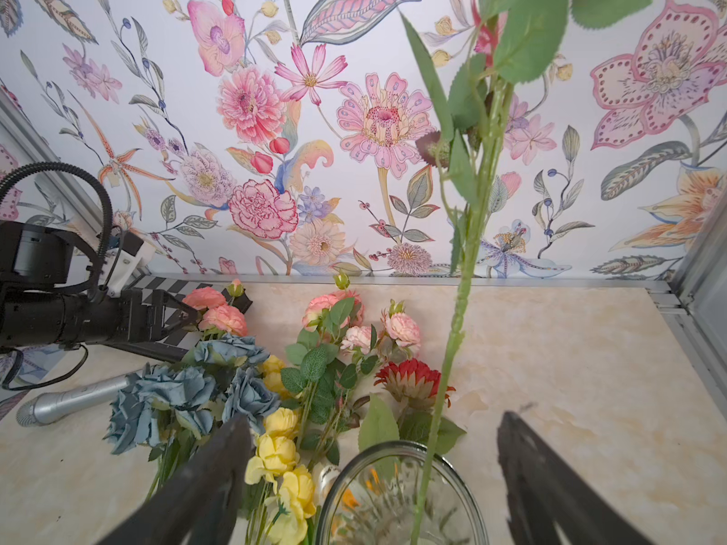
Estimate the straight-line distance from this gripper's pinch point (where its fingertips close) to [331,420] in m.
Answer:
0.374

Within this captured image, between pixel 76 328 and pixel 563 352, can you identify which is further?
pixel 563 352

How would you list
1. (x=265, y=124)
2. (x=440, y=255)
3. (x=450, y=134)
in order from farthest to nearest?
(x=440, y=255) > (x=265, y=124) > (x=450, y=134)

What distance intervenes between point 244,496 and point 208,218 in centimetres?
49.7

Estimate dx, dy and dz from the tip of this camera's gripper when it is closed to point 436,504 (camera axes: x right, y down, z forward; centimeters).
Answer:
(4.5, 9.7, 11.0)

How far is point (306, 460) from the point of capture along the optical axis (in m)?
0.418

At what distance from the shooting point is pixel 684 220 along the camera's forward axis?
1.477 ft

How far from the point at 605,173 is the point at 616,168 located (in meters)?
0.014

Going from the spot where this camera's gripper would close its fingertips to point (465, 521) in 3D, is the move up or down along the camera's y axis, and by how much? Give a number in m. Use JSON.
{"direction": "down", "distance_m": 0.091}

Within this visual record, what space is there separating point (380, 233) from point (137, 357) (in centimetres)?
53.2

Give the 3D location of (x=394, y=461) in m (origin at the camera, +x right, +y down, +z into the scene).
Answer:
(0.021, 0.120, 0.212)

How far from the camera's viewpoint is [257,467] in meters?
0.363

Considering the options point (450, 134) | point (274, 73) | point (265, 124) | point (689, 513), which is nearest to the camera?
point (450, 134)

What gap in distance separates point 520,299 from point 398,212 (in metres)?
0.261

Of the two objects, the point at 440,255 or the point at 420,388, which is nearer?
the point at 420,388

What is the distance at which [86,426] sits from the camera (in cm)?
53.6

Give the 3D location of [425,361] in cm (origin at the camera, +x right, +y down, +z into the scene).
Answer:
(10.0, 13.2, 49.0)

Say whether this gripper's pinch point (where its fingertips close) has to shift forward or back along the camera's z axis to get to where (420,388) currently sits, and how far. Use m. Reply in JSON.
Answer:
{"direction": "forward", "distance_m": 0.299}

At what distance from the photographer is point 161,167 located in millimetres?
608

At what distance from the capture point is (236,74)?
46.1cm

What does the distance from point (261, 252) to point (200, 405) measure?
35.4 centimetres

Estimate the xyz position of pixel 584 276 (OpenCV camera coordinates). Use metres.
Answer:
(0.410, 0.006, 0.550)

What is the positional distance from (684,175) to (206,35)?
710 millimetres

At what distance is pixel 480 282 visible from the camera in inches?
23.39

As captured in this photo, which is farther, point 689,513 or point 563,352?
point 563,352

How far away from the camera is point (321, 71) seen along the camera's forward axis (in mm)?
431

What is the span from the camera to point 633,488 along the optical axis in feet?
1.092
